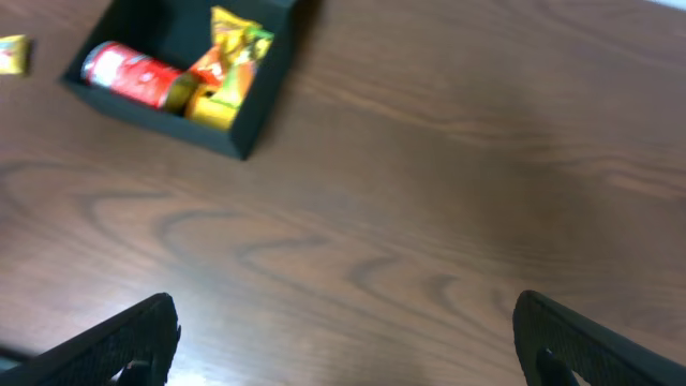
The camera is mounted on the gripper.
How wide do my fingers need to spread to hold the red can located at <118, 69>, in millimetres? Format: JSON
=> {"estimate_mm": 54}
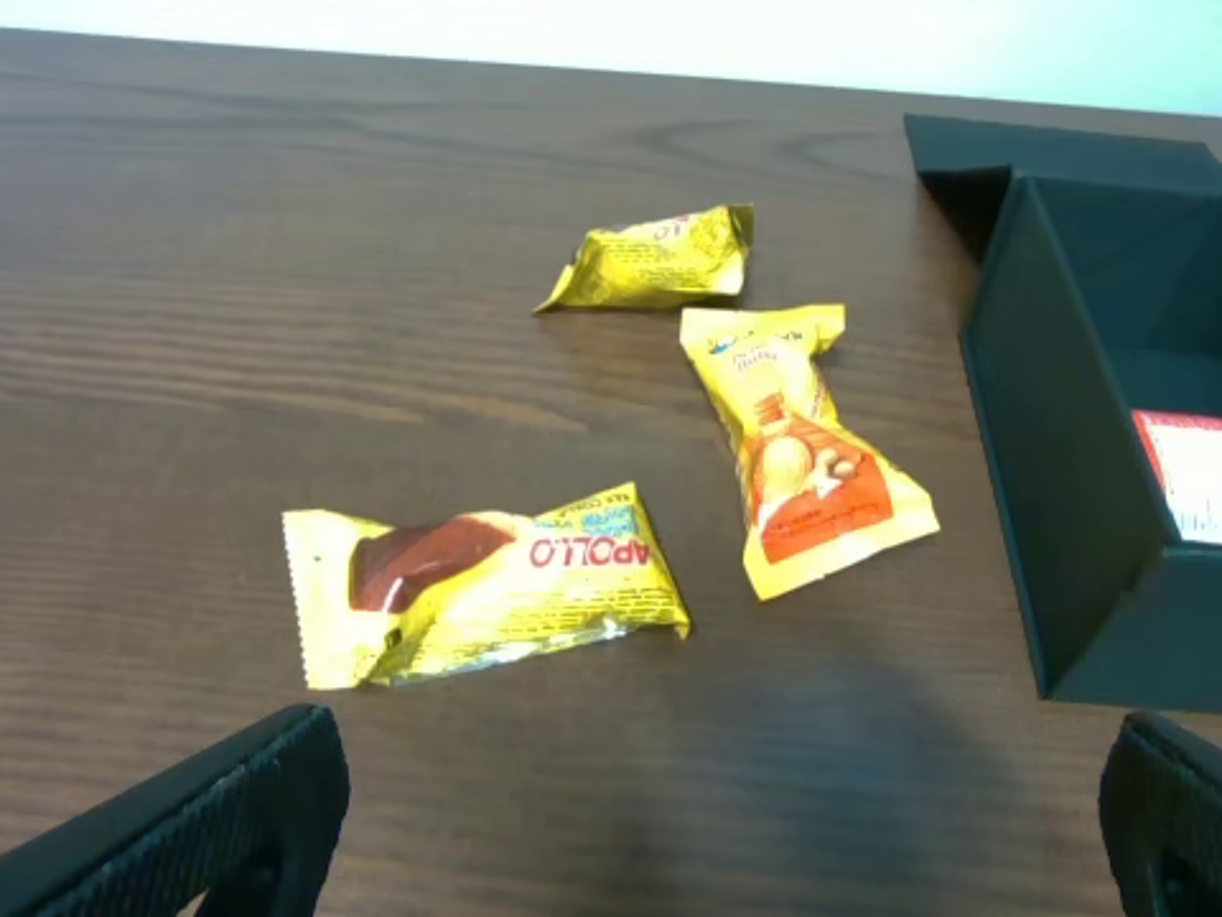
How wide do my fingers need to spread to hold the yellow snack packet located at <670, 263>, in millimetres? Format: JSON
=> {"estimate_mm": 36}
